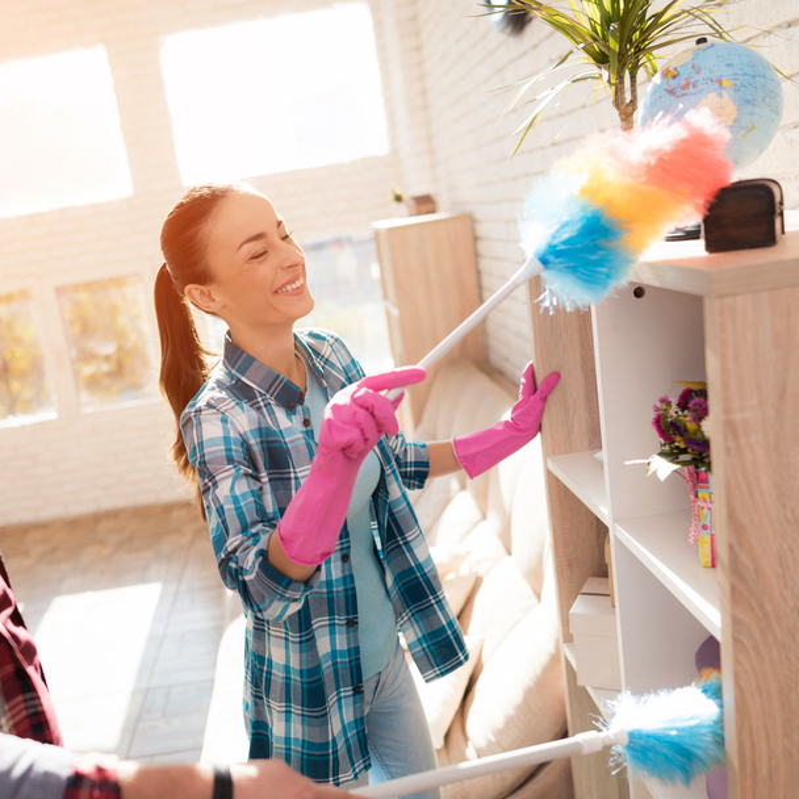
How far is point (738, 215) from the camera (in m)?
1.01
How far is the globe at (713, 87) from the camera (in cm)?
114.8
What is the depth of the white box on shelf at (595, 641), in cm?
156.2
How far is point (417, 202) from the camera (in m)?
4.94
